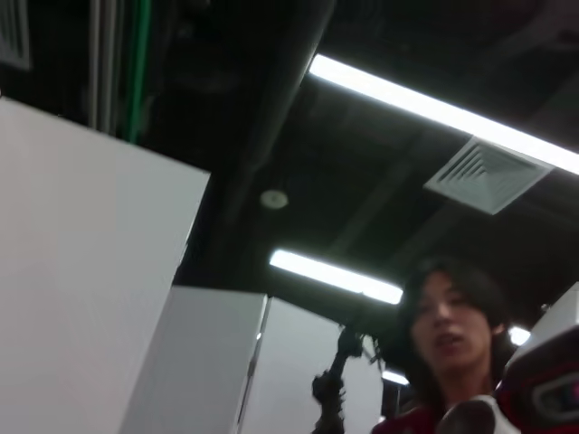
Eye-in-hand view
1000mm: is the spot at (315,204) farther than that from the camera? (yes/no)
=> Yes.
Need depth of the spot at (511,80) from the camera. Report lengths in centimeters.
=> It's roughly 219.3cm from the lens.
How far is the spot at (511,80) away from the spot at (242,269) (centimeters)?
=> It comes to 245.7cm.
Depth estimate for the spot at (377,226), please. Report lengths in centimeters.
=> 331.6cm, roughly.
